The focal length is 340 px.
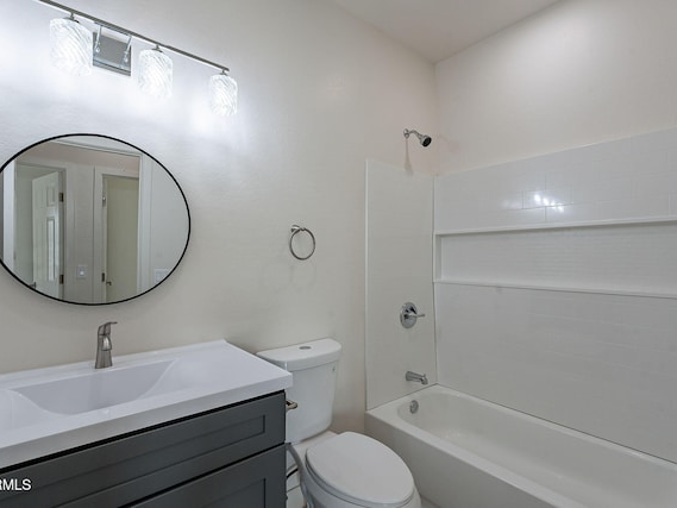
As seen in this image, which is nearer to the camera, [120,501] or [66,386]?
[120,501]

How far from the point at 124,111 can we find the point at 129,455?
45.4 inches

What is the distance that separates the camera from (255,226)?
1607mm

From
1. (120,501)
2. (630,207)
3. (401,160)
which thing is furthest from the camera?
(401,160)

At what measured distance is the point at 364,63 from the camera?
212 cm

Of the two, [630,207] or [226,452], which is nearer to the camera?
[226,452]

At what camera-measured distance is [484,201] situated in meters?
2.28

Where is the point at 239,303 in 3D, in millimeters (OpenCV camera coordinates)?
(-460, 231, 1553)

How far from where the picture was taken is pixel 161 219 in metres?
1.34

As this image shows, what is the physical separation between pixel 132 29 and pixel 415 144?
177 centimetres

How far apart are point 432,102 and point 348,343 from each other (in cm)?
188

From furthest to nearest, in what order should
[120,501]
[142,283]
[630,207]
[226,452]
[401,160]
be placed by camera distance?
1. [401,160]
2. [630,207]
3. [142,283]
4. [226,452]
5. [120,501]

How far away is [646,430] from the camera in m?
1.69

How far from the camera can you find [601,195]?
71.7 inches

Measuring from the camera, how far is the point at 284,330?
67.3 inches

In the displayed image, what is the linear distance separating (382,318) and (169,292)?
129 centimetres

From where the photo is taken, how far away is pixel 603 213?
1.81 m

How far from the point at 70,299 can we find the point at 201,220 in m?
0.54

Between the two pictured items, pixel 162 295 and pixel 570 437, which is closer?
pixel 162 295

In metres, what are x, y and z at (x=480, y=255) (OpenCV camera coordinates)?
(0.95, 0.01, 2.32)

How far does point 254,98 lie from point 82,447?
148 centimetres

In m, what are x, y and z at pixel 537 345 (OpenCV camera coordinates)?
(1.17, 0.54, 2.04)

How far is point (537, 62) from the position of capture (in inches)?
82.9
